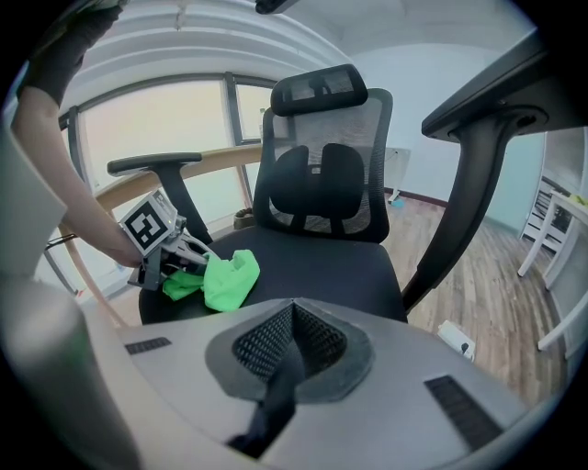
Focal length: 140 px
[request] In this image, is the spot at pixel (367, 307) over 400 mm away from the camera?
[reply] no
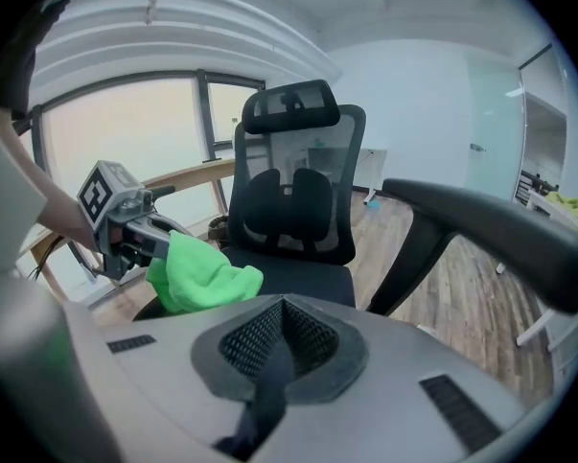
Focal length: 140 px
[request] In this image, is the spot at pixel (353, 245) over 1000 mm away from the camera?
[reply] no
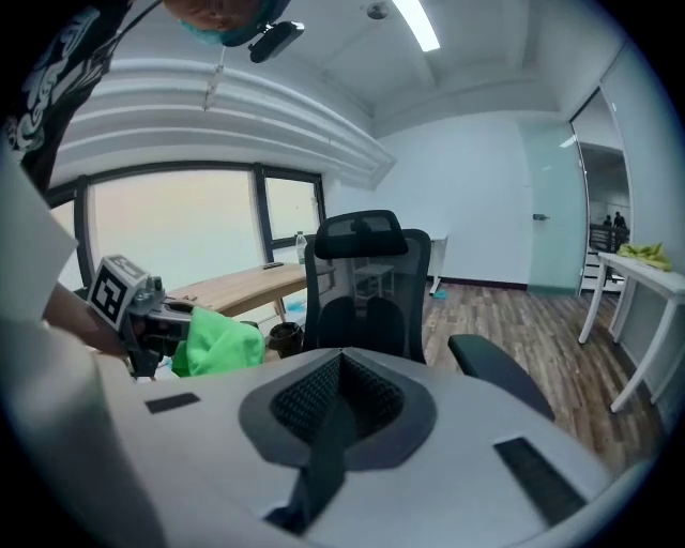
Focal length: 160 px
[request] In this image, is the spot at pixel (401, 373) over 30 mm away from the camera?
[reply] yes
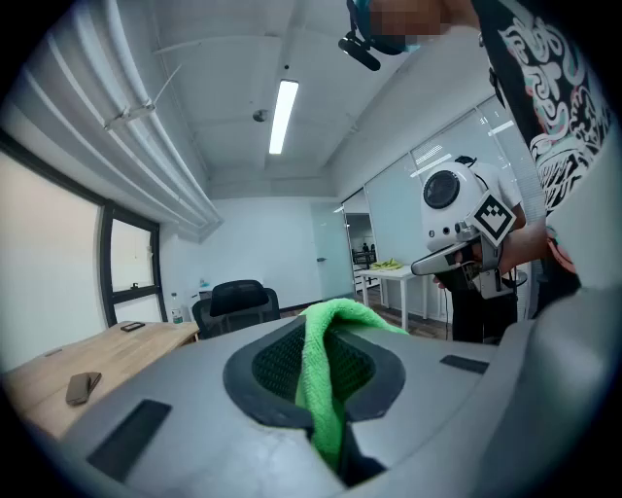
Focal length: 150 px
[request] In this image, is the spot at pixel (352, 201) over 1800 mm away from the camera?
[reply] yes
